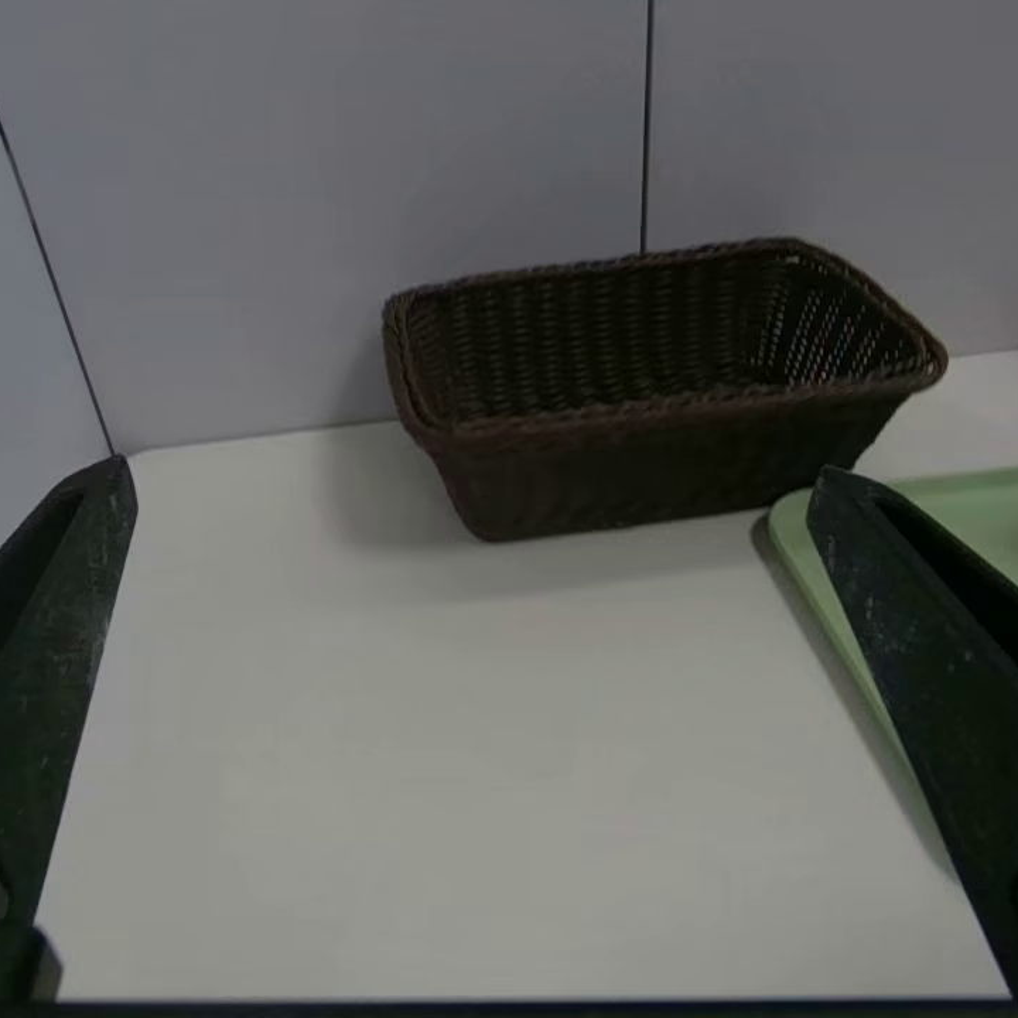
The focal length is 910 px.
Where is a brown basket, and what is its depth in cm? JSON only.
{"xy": [535, 379], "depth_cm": 64.3}
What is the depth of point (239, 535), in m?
0.595
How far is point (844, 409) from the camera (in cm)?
47.4
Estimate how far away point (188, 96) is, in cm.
55.5
